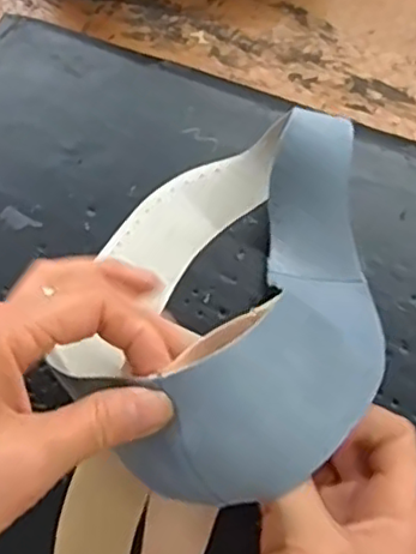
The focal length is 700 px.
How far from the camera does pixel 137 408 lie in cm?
27.5

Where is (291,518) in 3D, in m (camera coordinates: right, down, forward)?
(0.031, 0.090, 0.290)

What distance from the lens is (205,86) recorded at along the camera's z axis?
44.4cm

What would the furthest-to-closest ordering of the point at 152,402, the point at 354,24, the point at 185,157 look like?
the point at 354,24, the point at 185,157, the point at 152,402

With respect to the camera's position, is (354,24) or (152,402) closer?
(152,402)

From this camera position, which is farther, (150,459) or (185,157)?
(185,157)

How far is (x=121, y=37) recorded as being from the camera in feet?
1.576

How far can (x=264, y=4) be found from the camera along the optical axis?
19.36 inches

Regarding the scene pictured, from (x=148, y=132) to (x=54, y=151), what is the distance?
60 mm

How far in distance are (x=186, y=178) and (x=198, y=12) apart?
0.154 m

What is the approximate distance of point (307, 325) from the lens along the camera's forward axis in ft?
0.983

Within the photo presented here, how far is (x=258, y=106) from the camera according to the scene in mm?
445

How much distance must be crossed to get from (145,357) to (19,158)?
0.204 meters

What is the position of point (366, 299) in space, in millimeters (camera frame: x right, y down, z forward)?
(81, 10, 373)

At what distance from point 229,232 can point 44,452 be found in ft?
0.654

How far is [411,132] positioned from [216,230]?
0.515 feet

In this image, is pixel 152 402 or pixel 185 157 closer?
pixel 152 402

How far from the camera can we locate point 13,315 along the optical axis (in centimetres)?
25.8

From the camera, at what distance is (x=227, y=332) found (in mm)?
286

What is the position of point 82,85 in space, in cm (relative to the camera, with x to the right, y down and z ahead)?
(-8.3, -12.5, 44.5)

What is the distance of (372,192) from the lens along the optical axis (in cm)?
42.6

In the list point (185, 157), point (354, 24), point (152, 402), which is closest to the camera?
point (152, 402)

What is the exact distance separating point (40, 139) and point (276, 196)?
156 mm
